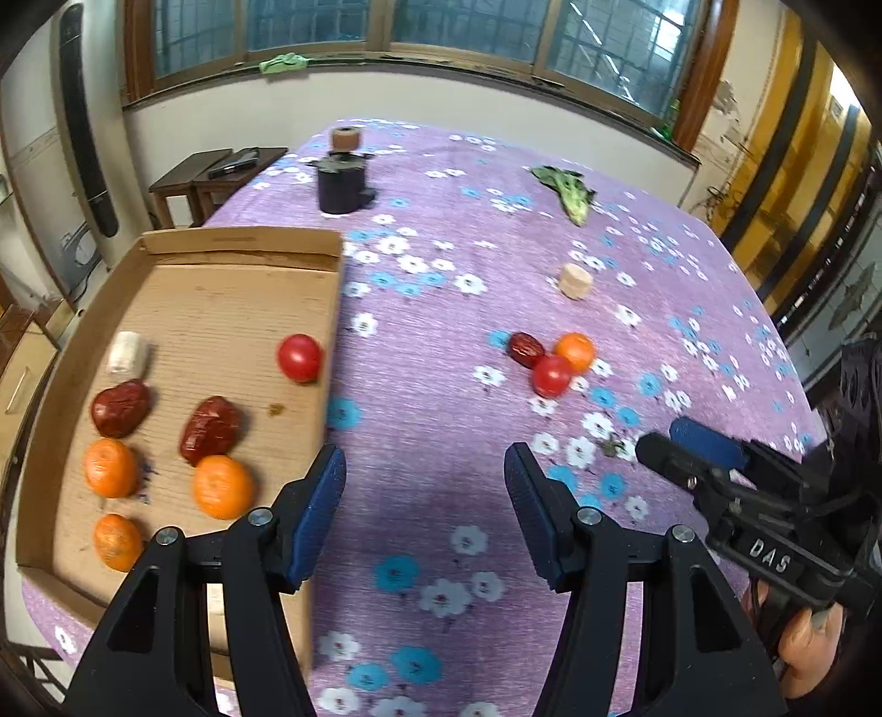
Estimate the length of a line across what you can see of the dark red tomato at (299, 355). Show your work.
True size ≈ 3.0 cm
Endpoints: (299, 333), (299, 383)
Size in the image = 383 - 333 = 50 px
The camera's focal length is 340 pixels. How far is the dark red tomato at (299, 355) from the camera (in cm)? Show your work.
Depth = focal length × true size / size in the image = 340 × 3.0 / 50 = 20.4 cm
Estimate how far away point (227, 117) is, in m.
1.021
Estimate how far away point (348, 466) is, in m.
0.186
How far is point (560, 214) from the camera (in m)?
0.408
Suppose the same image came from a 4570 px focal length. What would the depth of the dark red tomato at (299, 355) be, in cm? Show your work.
Depth = focal length × true size / size in the image = 4570 × 3.0 / 50 = 274.2 cm
